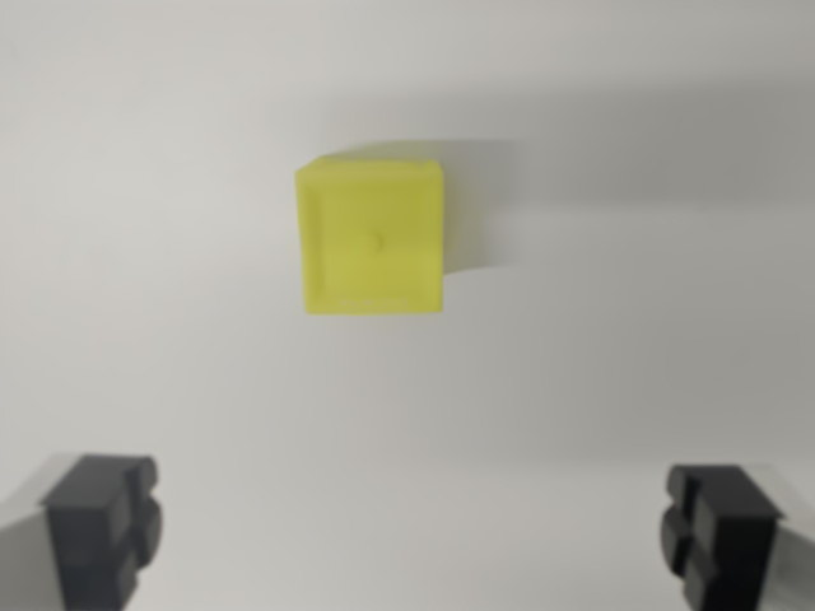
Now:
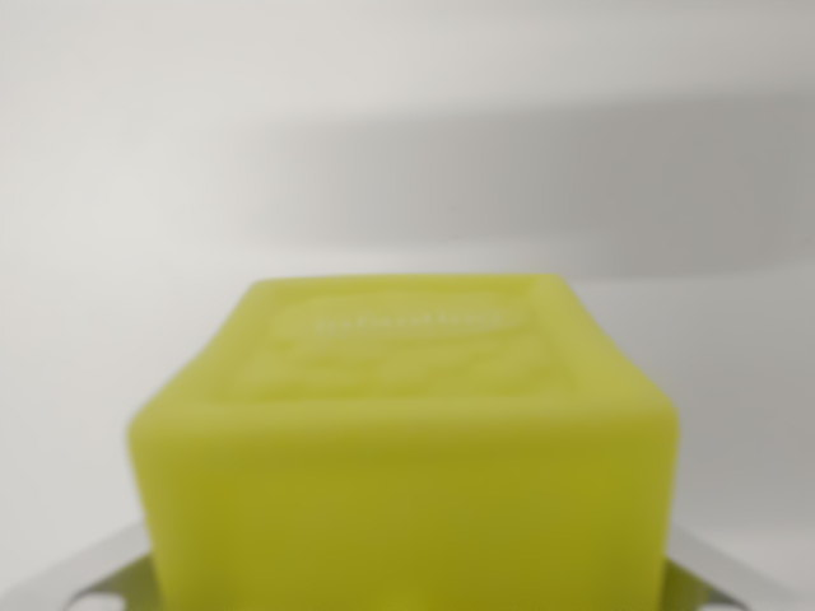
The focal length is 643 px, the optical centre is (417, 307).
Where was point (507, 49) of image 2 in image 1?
[453, 40]
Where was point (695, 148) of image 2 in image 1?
[610, 129]
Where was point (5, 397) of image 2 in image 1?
[16, 330]
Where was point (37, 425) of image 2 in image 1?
[44, 356]
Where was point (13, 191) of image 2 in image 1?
[29, 149]
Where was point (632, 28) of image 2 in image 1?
[557, 27]
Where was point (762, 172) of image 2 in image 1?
[665, 151]
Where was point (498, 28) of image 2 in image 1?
[446, 23]
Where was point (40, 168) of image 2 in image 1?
[53, 130]
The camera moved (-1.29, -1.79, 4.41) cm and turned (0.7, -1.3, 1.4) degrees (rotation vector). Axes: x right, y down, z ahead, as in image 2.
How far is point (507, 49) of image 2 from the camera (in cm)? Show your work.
Match in image 1: (453, 40)
Lens distortion: small
Without the rotation = (453, 40) rotated by (-0.7, 1.3, -1.4) degrees = (461, 48)
Disparity in x = 461 − 507 = -46 px
Pixels from centre = 461 − 417 = 44 px
Depth = (focal length × move right − pixels from centre × move ahead) ÷ disparity = (643 × (-1.29) − 44 × 4.41) ÷ (-46) = (-829.47 − 194.04) ÷ (-46) = -1023.51 ÷ (-46) = 22.3 cm
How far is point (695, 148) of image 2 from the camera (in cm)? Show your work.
Match in image 1: (610, 129)
Lens distortion: small
Without the rotation = (610, 129) rotated by (-0.7, 1.3, -1.4) degrees = (621, 131)
Disparity in x = 621 − 695 = -74 px
Pixels from centre = 621 − 417 = 204 px
Depth = (focal length × move right − pixels from centre × move ahead) ÷ disparity = (643 × (-1.29) − 204 × 4.41) ÷ (-74) = (-829.47 − 899.64) ÷ (-74) = -1729.11 ÷ (-74) = 23.4 cm
